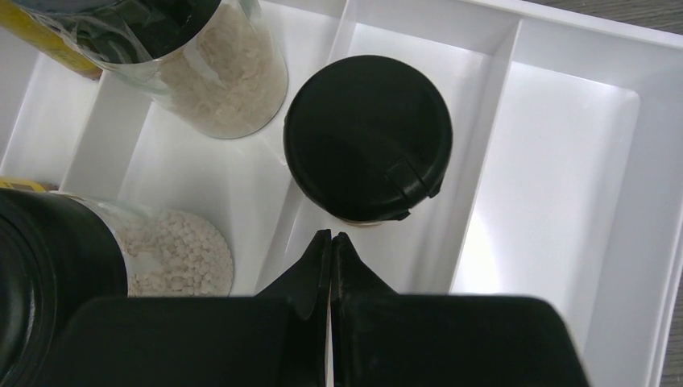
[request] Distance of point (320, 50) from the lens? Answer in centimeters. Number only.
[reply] 19.6
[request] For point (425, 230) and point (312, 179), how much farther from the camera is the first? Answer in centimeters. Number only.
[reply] 10.0
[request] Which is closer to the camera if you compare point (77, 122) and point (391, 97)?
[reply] point (391, 97)
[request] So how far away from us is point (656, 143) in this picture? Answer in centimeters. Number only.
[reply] 16.2
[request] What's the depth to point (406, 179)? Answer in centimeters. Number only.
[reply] 8.0
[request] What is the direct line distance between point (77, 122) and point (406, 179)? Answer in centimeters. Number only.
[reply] 21.3
